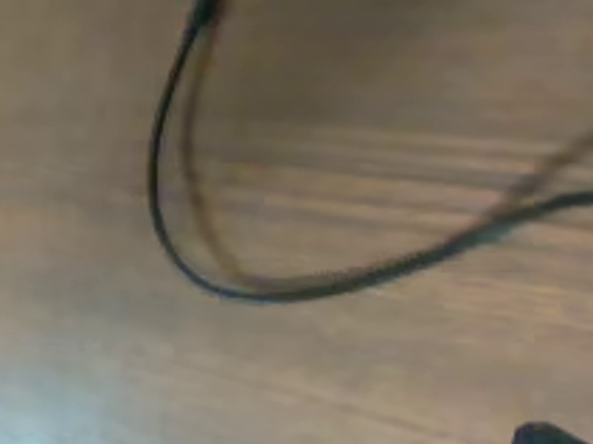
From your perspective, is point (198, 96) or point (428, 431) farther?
point (198, 96)

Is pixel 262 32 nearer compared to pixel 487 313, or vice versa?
pixel 487 313

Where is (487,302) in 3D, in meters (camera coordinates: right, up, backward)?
(0.063, -0.026, -0.342)

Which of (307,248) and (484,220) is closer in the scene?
(484,220)

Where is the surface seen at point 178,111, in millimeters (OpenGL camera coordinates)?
(-55, 51, -424)

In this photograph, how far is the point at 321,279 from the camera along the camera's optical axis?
37.6 cm

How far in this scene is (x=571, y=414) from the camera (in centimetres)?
32.6

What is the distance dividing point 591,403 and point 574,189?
2.67 inches

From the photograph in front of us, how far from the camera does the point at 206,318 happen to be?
40.5 centimetres

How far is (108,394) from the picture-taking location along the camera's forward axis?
43.1 cm

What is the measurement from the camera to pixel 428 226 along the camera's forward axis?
0.355 meters

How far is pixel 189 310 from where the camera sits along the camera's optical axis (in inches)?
16.15

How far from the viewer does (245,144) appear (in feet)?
1.320

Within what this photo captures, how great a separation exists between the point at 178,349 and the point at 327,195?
0.098 m

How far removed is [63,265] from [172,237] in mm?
73

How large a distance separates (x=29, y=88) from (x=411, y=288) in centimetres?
24.3

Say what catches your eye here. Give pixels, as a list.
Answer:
- cable [313,285]

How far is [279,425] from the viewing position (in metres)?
0.380
